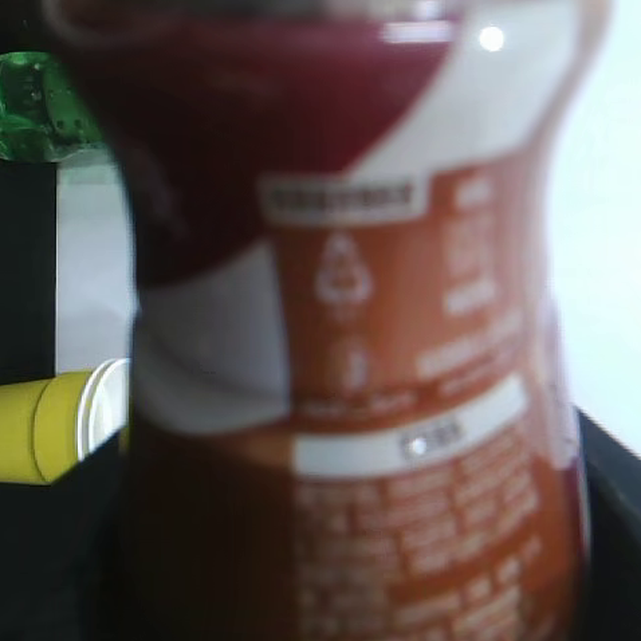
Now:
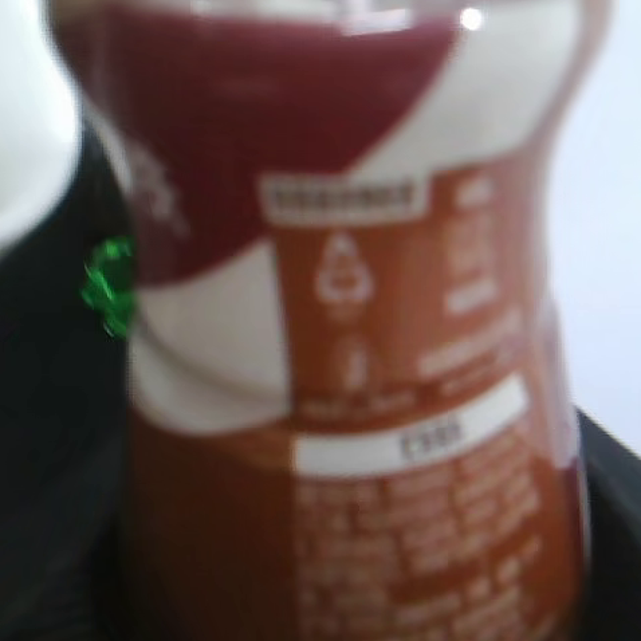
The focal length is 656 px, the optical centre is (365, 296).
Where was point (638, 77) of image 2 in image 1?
[596, 97]
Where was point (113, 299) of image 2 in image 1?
[2, 114]
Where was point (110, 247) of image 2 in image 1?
[18, 54]
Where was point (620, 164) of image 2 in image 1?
[552, 172]
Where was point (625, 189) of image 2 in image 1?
[548, 197]
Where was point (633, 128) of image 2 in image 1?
[575, 143]
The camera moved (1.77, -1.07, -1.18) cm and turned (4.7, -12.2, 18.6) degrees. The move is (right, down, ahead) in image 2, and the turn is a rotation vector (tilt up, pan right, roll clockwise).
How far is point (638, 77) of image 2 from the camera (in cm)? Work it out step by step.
Same point in image 1: (596, 97)
Lens distortion: small
Without the rotation = (596, 97) rotated by (-4.7, 12.2, -18.6) degrees = (681, 48)
Parallax in x = 681 - 638 = 43 px
Pixels from centre = 681 - 365 = 316 px
Depth = (focal length · move right - pixels from centre · move ahead) / parallax = (656 · 1.77 - 316 · (-1.18)) / 43 = (1161.12 - (-372.88)) / 43 = 1534 / 43 = 35.7 cm
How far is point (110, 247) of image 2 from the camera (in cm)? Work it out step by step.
Same point in image 1: (18, 54)
Lens distortion: small
Without the rotation = (18, 54) rotated by (-4.7, 12.2, -18.6) degrees = (141, 219)
Parallax in x = 141 - 110 = 31 px
Pixels from centre = 141 - 365 = -224 px
Depth = (focal length · move right - pixels from centre · move ahead) / parallax = (656 · 1.77 - (-224) · (-1.18)) / 31 = (1161.12 - 264.32) / 31 = 896.8 / 31 = 28.9 cm
